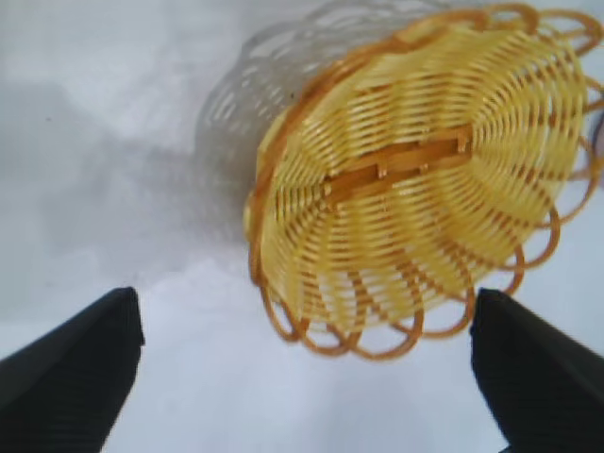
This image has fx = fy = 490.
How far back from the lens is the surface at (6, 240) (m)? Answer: Around 0.174 meters.
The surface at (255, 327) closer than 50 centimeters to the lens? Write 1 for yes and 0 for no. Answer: 1
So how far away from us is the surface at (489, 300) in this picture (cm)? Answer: Around 11.4 centimeters.
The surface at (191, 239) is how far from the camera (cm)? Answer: Around 20.5 centimeters.
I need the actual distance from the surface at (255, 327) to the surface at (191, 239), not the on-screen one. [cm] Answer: Around 5.9 centimeters.
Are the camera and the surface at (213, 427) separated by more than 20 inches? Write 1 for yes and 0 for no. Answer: 0
